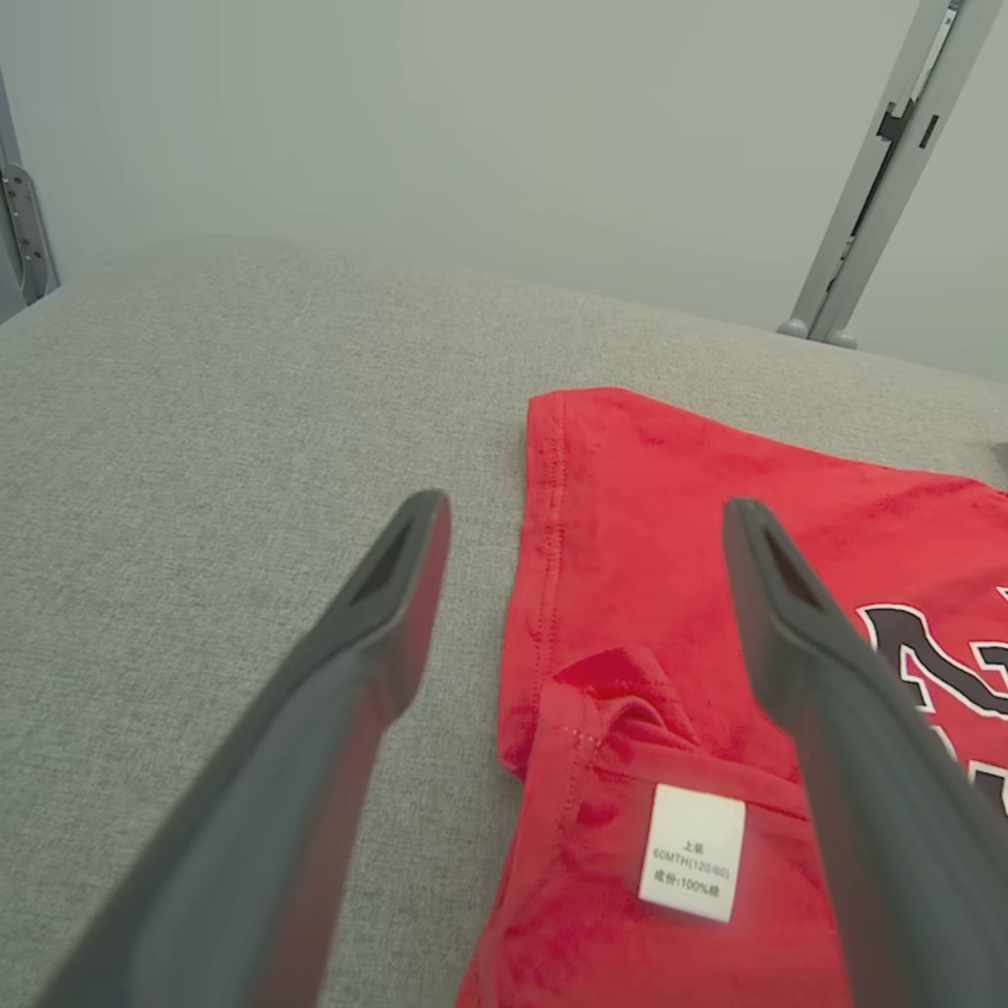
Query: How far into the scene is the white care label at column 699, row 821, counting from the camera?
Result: 19 centimetres
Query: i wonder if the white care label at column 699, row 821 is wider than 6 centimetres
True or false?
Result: false
